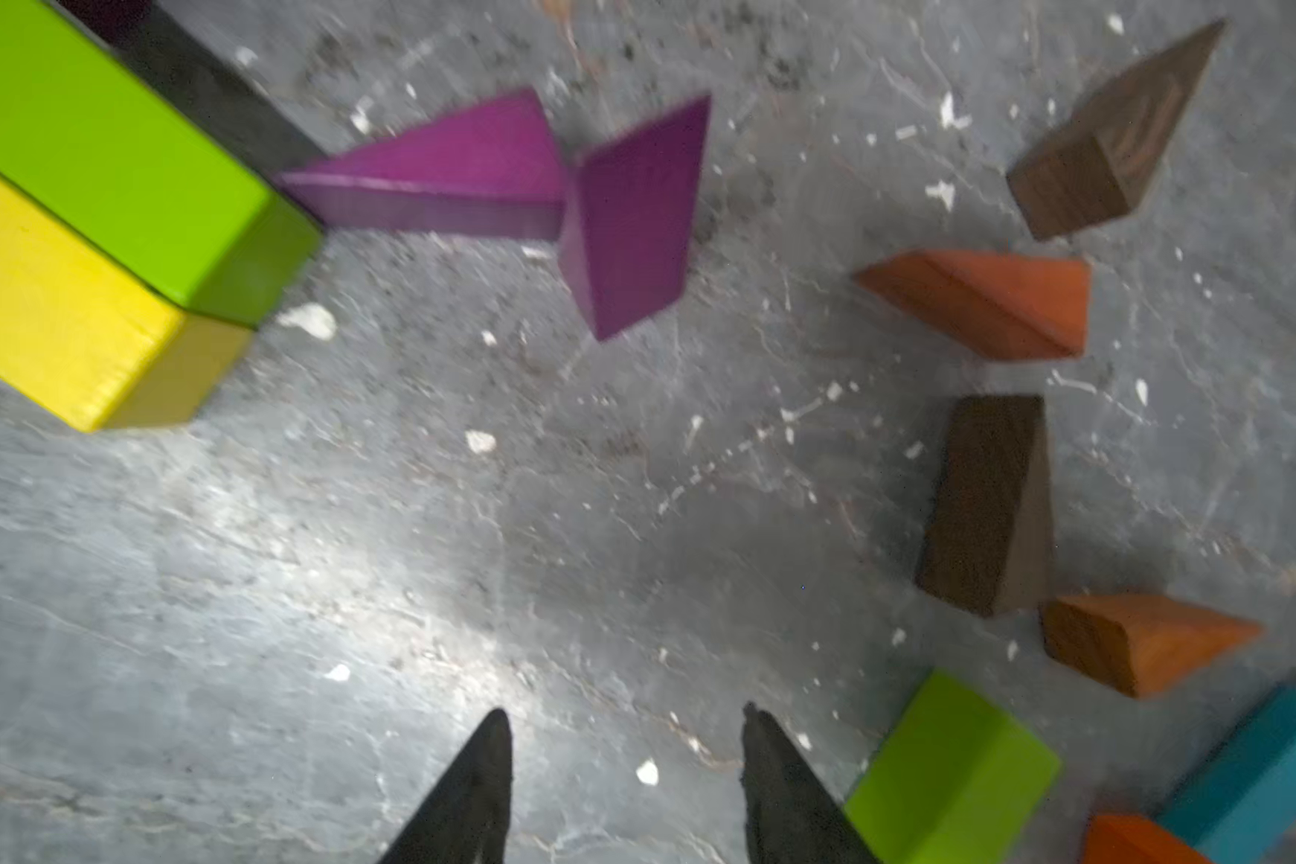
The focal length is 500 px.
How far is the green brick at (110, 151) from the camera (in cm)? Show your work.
Physical size ≈ 2.8 cm
Endpoints: (60, 217), (155, 95)
Size in the image = sqrt((155 - 60)^2 + (217 - 95)^2) = 155 px
Depth = focal length * physical size / size in the image = 500 * 2.8 / 155 = 9.0 cm
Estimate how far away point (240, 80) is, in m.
0.123
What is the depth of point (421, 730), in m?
0.145
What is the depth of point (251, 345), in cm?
12.8
